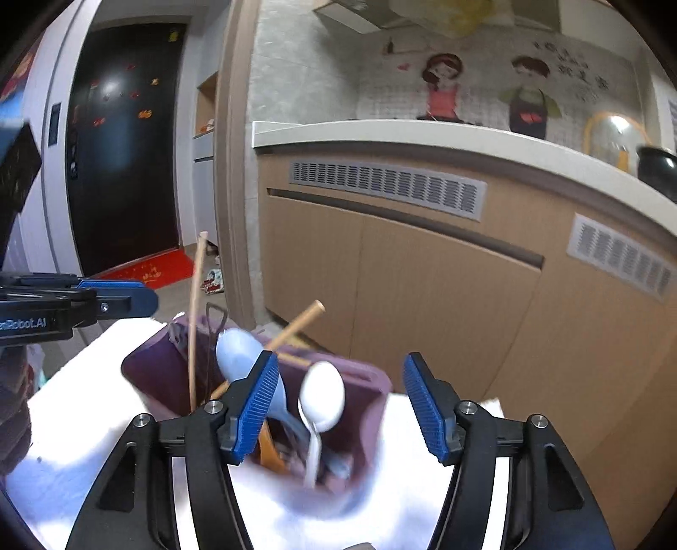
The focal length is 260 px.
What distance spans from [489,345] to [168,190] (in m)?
2.380

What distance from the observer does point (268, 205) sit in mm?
905

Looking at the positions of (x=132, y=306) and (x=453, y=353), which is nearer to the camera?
(x=132, y=306)

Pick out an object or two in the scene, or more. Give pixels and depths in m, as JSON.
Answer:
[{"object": "purple utensil holder", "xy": [372, 381], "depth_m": 0.159}, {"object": "white spoon", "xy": [322, 398], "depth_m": 0.145}]

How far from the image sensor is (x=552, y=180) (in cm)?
32.3

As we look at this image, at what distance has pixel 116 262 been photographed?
1611 millimetres

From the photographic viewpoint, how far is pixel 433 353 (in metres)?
0.629

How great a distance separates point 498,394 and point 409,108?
1167mm

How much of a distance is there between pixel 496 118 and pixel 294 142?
2.581ft

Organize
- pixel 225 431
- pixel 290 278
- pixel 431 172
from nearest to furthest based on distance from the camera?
pixel 225 431, pixel 431 172, pixel 290 278

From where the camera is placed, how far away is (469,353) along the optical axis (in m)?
0.554

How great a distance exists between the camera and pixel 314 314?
6.45 inches

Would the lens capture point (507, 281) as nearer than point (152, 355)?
No

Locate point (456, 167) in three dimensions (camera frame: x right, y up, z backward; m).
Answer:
(0.236, 0.241, -0.447)

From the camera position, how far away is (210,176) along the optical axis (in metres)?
1.536

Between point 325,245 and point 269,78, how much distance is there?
70.7 centimetres

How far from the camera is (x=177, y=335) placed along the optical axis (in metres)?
0.190

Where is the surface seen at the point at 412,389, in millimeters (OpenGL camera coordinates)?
(31, -44, -103)
